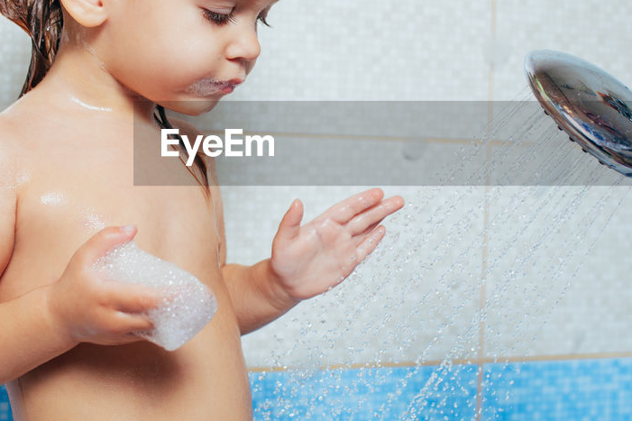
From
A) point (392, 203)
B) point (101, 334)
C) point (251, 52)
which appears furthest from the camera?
point (392, 203)

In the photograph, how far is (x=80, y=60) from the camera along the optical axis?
2.53ft

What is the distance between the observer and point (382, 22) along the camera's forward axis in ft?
3.60

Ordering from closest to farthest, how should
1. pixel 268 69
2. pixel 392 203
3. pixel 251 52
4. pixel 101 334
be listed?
pixel 101 334 < pixel 251 52 < pixel 392 203 < pixel 268 69

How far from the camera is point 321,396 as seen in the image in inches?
43.6

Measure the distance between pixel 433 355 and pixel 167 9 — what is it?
2.08 ft

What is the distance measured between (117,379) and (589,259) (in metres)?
0.75

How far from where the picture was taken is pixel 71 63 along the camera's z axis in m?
0.78

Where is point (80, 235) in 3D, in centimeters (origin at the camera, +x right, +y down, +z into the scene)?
(-19, 2, 71)

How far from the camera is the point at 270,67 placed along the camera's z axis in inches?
41.6

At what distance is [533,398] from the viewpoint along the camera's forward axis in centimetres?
121

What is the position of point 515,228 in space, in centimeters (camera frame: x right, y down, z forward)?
(27, 2, 117)

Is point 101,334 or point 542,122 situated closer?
point 101,334

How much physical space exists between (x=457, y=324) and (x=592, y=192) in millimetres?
274

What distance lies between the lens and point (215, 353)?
2.54 ft

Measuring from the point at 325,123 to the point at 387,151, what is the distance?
91 mm

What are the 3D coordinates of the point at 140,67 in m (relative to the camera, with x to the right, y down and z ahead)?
(-0.15, -0.12, 0.73)

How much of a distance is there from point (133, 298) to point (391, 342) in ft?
2.01

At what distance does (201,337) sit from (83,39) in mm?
288

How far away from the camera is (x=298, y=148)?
1082 millimetres

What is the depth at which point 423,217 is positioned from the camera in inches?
44.1

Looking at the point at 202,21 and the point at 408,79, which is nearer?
the point at 202,21
